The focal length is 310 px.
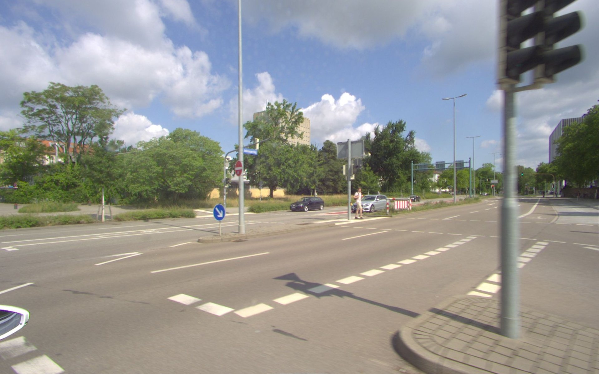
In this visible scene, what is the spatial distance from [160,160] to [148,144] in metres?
2.08

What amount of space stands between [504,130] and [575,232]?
465 inches

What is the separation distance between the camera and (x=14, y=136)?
45.9m

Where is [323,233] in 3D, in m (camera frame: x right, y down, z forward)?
(0.94, 1.54, 12.13)

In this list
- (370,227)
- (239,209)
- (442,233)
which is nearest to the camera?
(442,233)

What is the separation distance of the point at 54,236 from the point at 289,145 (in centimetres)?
3621

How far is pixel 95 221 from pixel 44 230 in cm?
384

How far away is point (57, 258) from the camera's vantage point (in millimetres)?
7774

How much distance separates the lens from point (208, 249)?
879 centimetres

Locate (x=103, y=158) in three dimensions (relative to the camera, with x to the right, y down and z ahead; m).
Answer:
(-13.01, -2.20, 20.24)

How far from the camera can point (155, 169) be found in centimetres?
2845

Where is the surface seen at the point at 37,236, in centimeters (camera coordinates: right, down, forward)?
(-1148, 182, 1340)

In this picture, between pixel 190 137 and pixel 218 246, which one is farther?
pixel 190 137

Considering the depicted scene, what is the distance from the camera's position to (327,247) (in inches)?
346

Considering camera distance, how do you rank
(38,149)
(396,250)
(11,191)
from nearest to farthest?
(396,250), (38,149), (11,191)

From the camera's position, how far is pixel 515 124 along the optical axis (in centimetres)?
291

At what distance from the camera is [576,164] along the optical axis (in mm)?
54369

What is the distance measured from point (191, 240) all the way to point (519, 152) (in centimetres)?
996

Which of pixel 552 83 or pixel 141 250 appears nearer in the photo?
pixel 552 83

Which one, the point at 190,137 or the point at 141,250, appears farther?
the point at 190,137

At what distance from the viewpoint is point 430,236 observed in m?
10.7

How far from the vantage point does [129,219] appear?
21065 millimetres

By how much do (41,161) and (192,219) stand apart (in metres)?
40.7
